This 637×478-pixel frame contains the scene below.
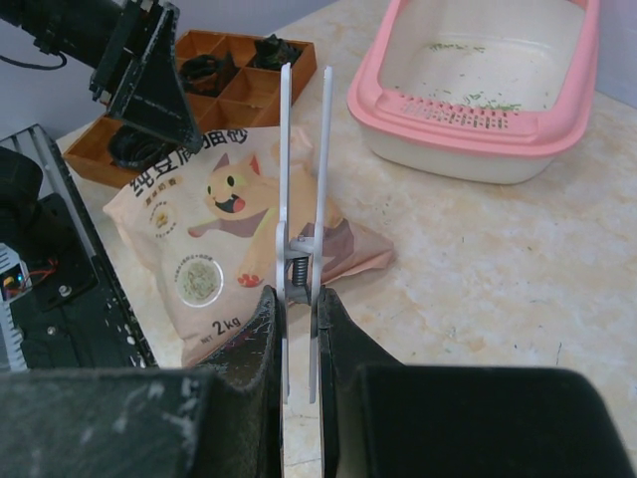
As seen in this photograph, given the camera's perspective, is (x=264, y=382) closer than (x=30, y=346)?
Yes

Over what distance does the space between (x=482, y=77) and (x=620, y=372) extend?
45.8 centimetres

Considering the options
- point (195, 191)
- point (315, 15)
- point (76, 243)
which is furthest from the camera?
point (315, 15)

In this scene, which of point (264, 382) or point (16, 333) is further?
point (16, 333)

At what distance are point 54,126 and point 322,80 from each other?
0.51m

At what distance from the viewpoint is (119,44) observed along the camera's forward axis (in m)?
0.29

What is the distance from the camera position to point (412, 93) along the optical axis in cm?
61.0

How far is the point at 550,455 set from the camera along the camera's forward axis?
0.098 ft

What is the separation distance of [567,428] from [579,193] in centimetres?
53.9

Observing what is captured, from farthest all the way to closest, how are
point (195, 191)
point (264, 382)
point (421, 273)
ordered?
point (421, 273)
point (195, 191)
point (264, 382)

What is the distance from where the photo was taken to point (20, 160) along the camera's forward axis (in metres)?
0.44

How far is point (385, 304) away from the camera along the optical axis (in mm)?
425

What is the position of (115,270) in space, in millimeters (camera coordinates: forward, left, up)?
(496, 259, -36)

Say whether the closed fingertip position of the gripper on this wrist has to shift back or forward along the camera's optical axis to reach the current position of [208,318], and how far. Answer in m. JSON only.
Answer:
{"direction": "forward", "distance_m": 0.230}

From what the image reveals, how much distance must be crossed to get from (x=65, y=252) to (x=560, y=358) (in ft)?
1.95

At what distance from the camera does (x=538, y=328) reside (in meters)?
0.39

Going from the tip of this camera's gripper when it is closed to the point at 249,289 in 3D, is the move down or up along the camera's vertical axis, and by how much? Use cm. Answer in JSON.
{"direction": "down", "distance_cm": 2.6}

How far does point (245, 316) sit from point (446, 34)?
59.3cm

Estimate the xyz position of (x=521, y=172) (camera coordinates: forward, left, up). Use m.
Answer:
(0.457, -0.239, 0.082)

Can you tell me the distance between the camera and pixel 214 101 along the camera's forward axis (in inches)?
23.12

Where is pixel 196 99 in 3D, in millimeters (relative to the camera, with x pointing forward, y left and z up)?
(600, 188, 221)

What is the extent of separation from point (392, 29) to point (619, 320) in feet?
1.42

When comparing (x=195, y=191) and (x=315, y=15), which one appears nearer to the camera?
(x=195, y=191)

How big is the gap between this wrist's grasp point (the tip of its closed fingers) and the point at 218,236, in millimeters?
259

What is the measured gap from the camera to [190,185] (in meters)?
0.40

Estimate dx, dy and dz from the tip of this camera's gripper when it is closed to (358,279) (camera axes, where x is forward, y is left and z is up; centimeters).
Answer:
(29.6, -5.0, -2.2)

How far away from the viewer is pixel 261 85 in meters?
0.64
